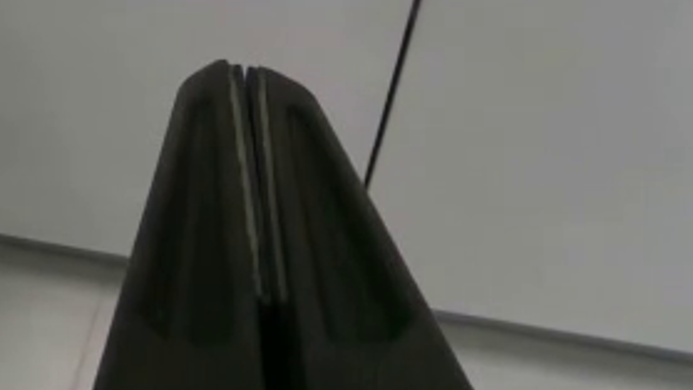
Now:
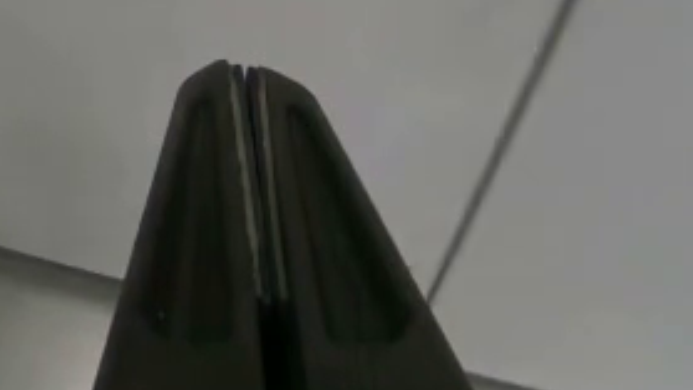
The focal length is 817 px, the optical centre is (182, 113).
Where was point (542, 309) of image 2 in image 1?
[457, 232]
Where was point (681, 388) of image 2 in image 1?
[592, 299]
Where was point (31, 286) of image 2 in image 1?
out of view
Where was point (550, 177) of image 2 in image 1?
[445, 99]
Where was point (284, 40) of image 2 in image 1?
out of view
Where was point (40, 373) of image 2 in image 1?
out of view
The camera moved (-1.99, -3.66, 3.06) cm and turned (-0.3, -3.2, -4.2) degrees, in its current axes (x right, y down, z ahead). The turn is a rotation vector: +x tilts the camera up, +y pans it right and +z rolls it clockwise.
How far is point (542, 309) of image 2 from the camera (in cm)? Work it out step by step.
Same point in image 1: (457, 232)
Lens distortion: small
Without the rotation = (457, 232) rotated by (0.3, 3.2, 4.2) degrees = (499, 252)
Shift in y = 252 - 309 = -57 px
Pixels from centre = 252 - 113 = 139 px
Depth = (focal length * move down - pixels from centre * move ahead) / shift = (817 * (-3.66) - 139 * 3.06) / (-57) = (-2990.22 - 425.34) / (-57) = -3415.56 / (-57) = 59.9 cm
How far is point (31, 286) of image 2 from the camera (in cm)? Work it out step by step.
Same point in image 1: out of view, so can't triangulate
Depth: about 79.5 cm
